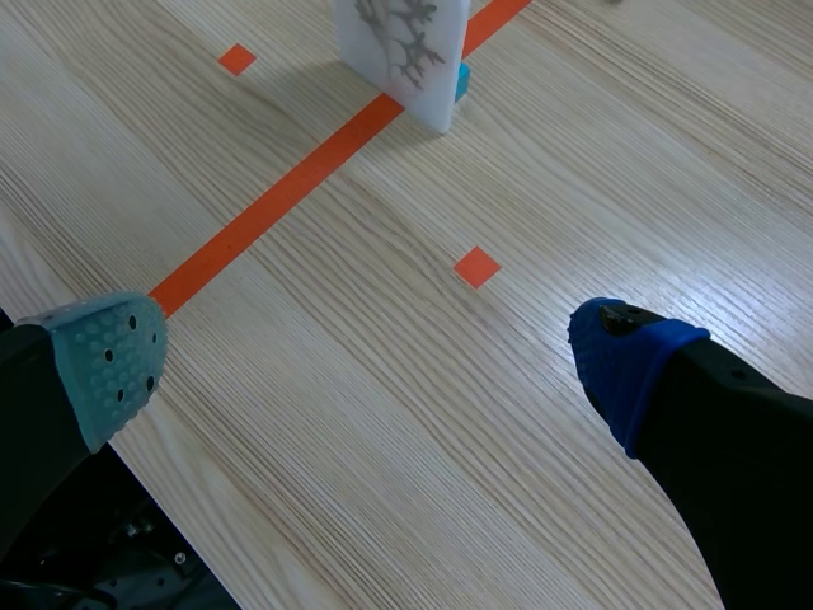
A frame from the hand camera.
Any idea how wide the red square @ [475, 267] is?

1.9 cm

